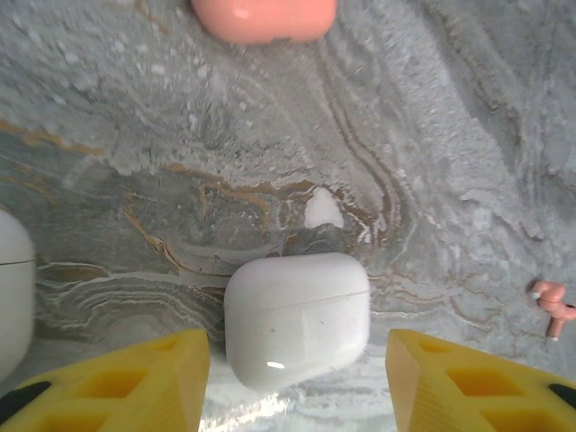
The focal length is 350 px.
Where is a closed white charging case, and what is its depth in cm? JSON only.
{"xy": [297, 315], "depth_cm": 11.7}
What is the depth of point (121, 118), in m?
0.109
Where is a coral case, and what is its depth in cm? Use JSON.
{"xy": [265, 13], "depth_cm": 12.0}
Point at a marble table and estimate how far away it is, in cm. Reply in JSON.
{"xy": [450, 135], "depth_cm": 21.2}
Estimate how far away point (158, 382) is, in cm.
6.2
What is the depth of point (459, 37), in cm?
22.4
